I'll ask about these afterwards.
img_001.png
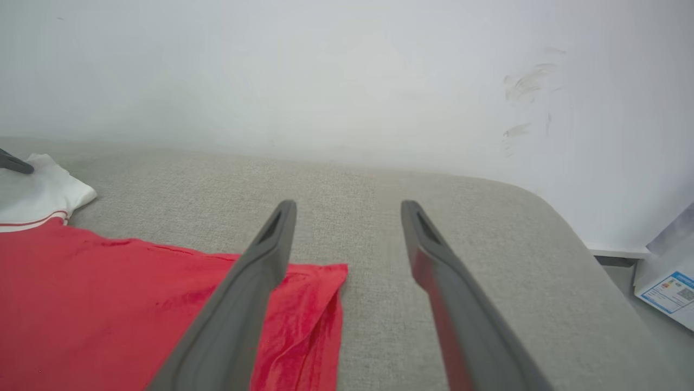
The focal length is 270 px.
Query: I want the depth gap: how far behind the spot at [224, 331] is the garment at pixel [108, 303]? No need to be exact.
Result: 14 cm farther.
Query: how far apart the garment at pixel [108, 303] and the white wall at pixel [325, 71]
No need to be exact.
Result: About 43 cm, straight-line.
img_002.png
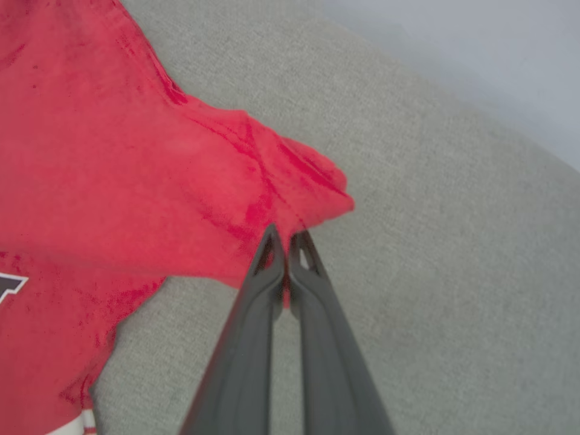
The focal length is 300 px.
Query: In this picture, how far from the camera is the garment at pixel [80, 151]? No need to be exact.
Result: It's 19 cm away.
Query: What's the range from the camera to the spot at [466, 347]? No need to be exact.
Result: Approximately 22 cm.
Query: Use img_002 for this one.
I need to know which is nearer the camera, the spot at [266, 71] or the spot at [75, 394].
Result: The closer one is the spot at [75, 394].
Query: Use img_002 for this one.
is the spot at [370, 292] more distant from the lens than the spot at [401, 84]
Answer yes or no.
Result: No.
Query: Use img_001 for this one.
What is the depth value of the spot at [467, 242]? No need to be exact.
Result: Somewhere near 29 cm.
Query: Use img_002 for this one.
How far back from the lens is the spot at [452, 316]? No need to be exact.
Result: Around 22 cm.
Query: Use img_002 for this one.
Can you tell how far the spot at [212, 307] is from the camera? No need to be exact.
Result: Estimated at 19 cm.
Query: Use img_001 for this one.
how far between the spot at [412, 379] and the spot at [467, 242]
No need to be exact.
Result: Close to 16 cm.
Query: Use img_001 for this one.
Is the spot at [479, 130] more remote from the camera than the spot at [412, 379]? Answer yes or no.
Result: Yes.
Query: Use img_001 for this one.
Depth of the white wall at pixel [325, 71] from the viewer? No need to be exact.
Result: Estimated at 47 cm.
